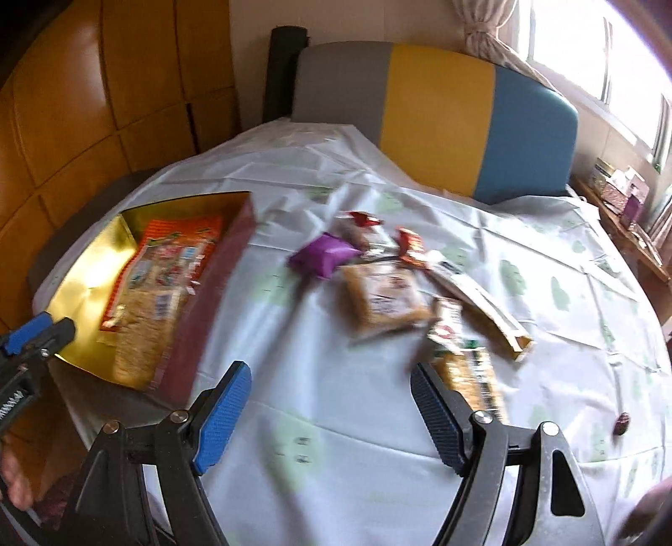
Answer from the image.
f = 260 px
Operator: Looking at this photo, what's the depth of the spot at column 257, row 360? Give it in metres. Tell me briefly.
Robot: 0.214 m, roughly.
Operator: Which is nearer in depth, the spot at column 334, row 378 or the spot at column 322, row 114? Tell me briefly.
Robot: The spot at column 334, row 378 is closer to the camera.
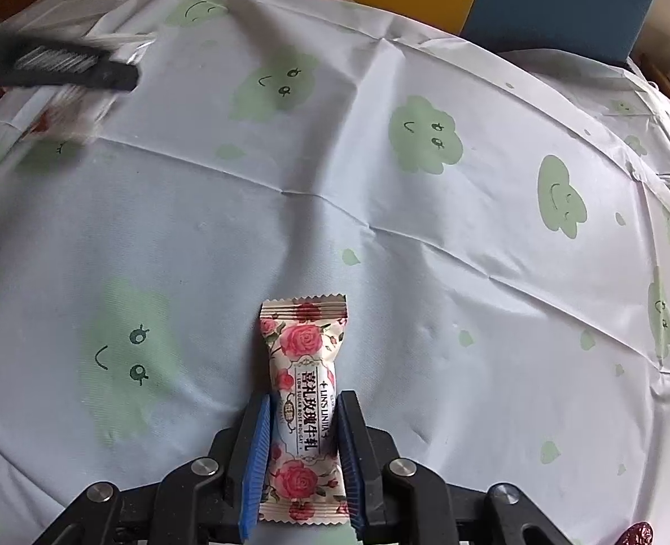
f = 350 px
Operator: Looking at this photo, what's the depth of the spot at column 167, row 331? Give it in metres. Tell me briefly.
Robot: 0.120 m, roughly.
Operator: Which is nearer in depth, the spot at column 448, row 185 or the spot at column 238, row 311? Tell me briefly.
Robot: The spot at column 238, row 311 is closer to the camera.
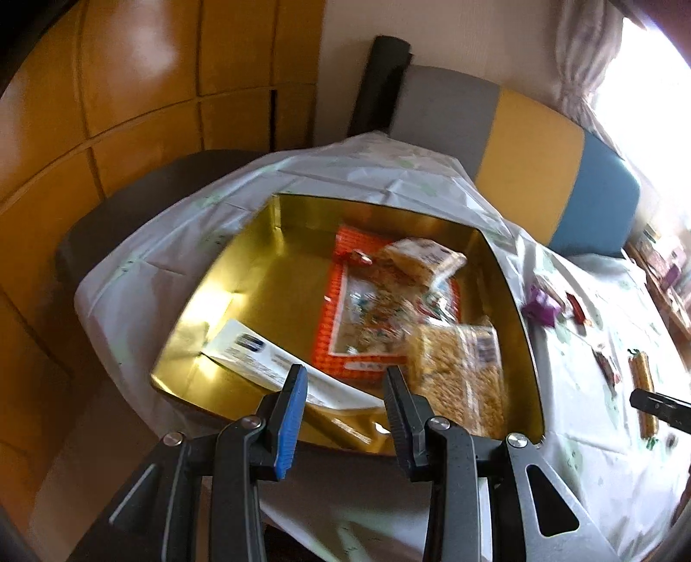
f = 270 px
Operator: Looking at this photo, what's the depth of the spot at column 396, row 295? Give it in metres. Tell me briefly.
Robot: 0.249 m, roughly.
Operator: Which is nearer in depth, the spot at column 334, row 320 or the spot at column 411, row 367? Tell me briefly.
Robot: The spot at column 411, row 367 is closer to the camera.
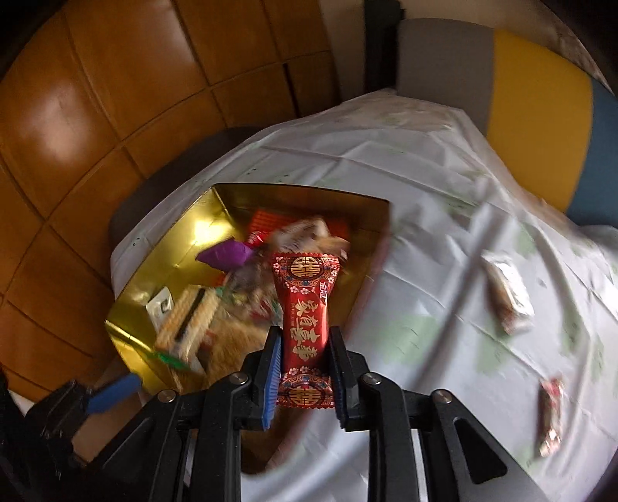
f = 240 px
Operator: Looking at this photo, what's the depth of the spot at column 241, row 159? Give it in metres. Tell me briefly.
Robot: 0.477 m, roughly.
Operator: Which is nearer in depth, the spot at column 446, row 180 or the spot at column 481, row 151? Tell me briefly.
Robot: The spot at column 446, row 180 is closer to the camera.
